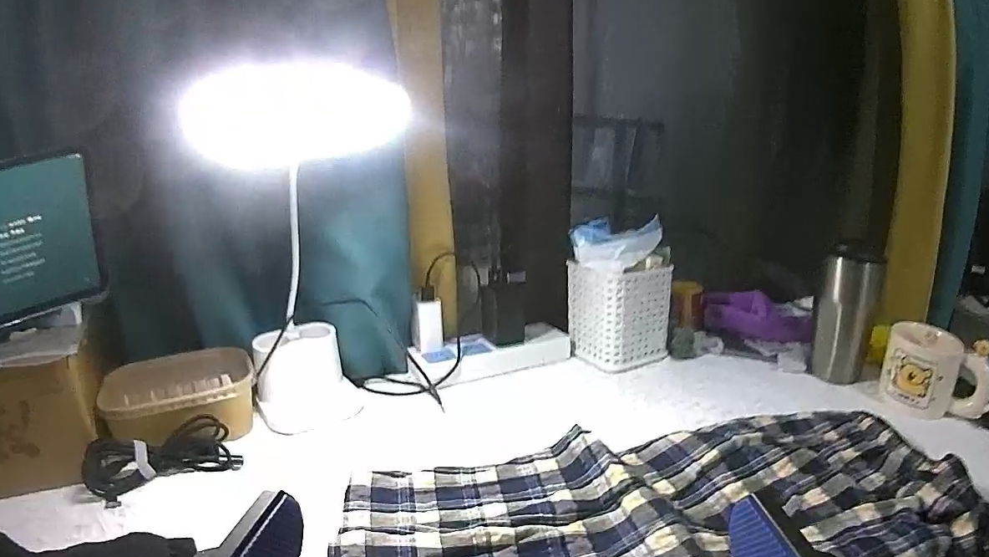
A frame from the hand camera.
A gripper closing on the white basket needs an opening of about 0.119 meters.
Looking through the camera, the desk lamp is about 0.303 meters away.
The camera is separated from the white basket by 0.552 meters.
